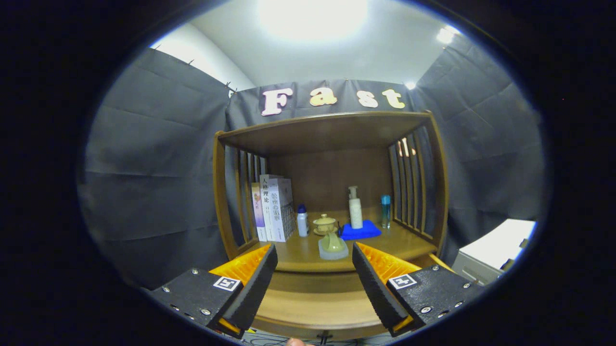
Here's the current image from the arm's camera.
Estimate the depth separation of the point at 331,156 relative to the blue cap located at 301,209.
11.0 cm
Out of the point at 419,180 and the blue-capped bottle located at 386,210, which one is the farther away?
The blue-capped bottle located at 386,210
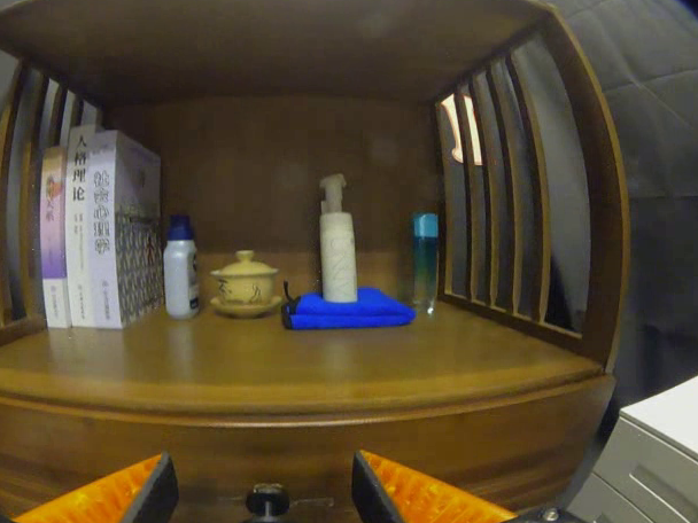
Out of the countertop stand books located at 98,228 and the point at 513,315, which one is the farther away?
The point at 513,315
